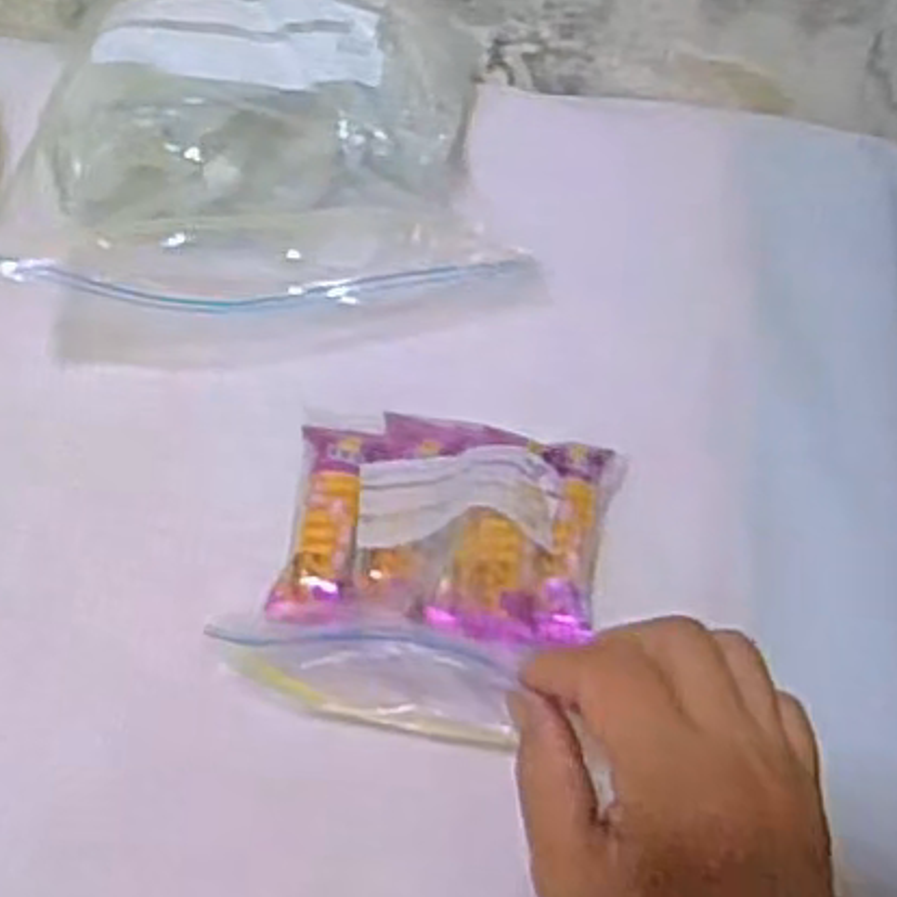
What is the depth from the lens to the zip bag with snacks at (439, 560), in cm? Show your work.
Opposite edges: (212, 632), (617, 459)
Real size across the line of sight: about 15.9 cm
Apparent size = sqrt((617 - 212)^2 + (632 - 459)^2) = 440 px
Focal length: about 1230 px
Depth = focal length * real size / apparent size = 1230 * 15.9 / 440 = 44.4 cm
